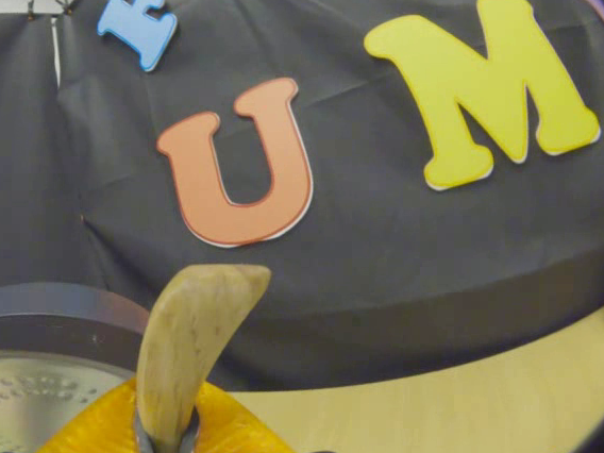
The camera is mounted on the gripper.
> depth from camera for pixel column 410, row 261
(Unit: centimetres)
57.8
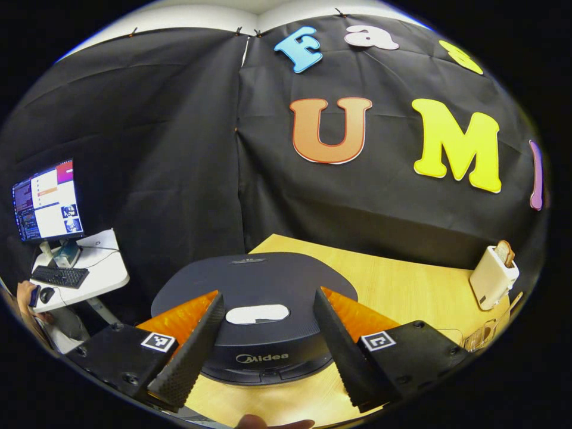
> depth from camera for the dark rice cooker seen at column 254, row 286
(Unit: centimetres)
17.4
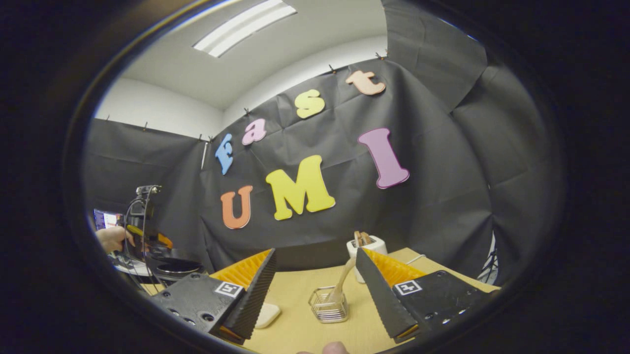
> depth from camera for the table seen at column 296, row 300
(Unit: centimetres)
44.9
